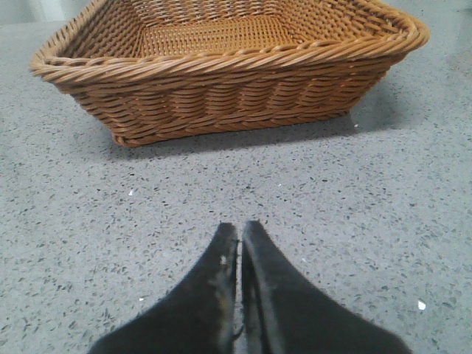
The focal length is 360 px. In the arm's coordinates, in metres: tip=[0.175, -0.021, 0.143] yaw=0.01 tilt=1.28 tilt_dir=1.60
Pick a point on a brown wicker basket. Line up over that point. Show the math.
Brown wicker basket: at (220, 88)
Where the gripper would land: (236, 334)
Gap right in the picture: about -0.010 m
Gap up in the picture: about 0.126 m
Picture right, in the arm's axes = (cos(yaw), sin(yaw)) = (cos(0.01), sin(0.01)) = (1.000, 0.010)
Picture up, in the arm's axes = (-sin(yaw), cos(yaw)) = (-0.010, 1.000)
Move = gap right * picture right + gap up * picture up = -0.010 * (1.000, 0.010) + 0.126 * (-0.010, 1.000) = (-0.011, 0.126) m
Goal = tip + move = (0.175, -0.021) + (-0.011, 0.126) = (0.164, 0.105) m
Distance to move = sqrt((-0.011)^2 + 0.126^2) = 0.126 m
Already lined up (within 0.02 m)? 0.126 >= 0.02, so no
